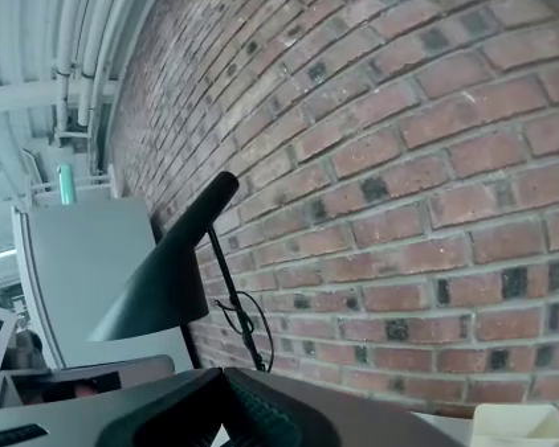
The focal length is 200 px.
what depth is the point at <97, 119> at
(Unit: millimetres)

About 1185 mm

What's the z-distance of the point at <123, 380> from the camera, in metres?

About 0.083 m

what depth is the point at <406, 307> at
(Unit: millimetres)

About 296 mm

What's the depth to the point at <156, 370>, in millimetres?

About 113 mm

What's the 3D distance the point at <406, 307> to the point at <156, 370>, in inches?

About 14.1 in

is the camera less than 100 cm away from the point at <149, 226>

Yes

